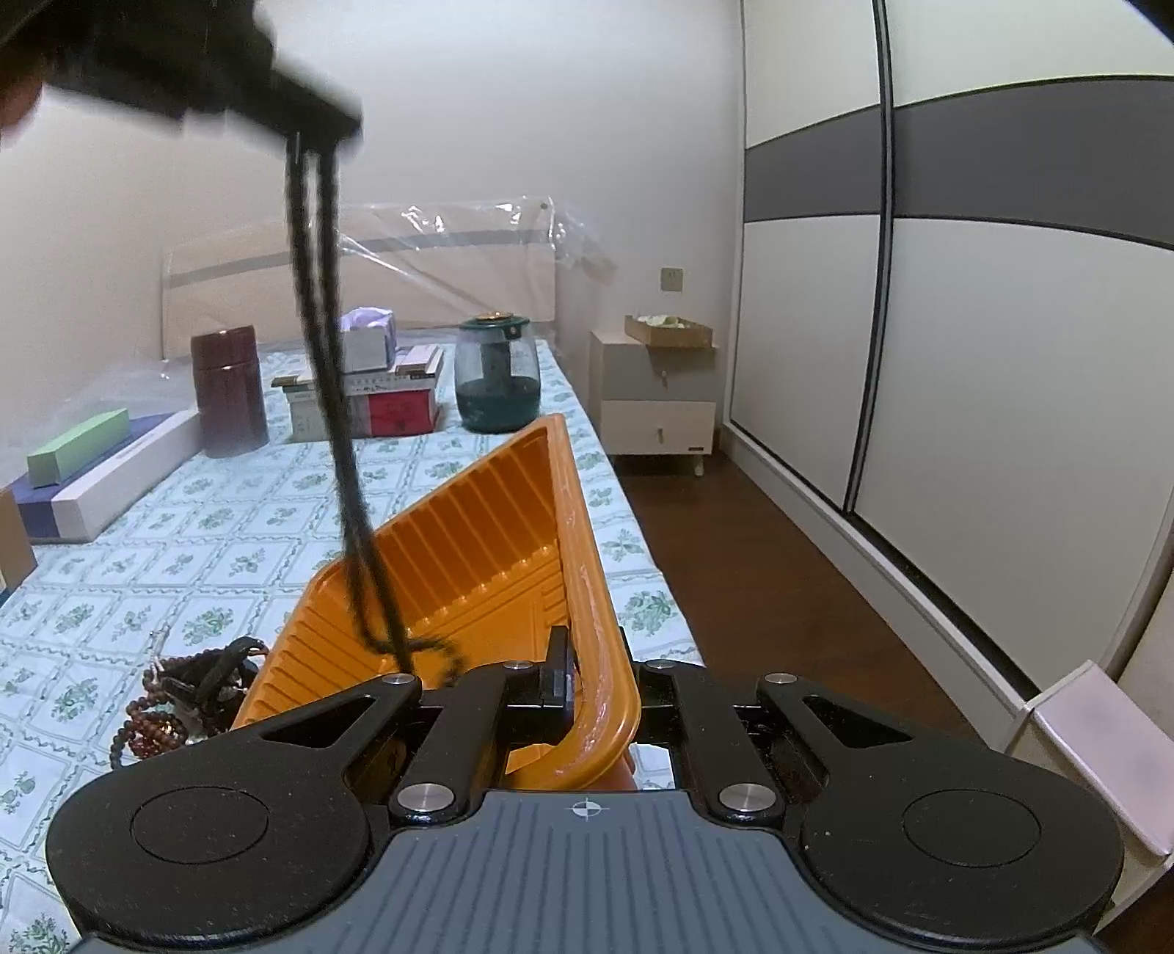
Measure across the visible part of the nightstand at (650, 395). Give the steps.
Real size ≈ 37.9 cm
Edge pixels: (640, 454), (660, 348)
Apparent size = √((660 − 640)² + (454 − 348)²) = 108 px
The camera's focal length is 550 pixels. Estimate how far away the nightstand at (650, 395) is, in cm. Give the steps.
Distance = focal length × real size ÷ apparent size = 550 × 37.9 ÷ 108 = 193.0 cm
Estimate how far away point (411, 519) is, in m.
0.350
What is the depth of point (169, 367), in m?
1.516
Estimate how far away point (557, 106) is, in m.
1.653
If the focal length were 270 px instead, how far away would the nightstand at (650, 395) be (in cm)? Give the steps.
Distance = focal length × real size ÷ apparent size = 270 × 37.9 ÷ 108 = 94.8 cm
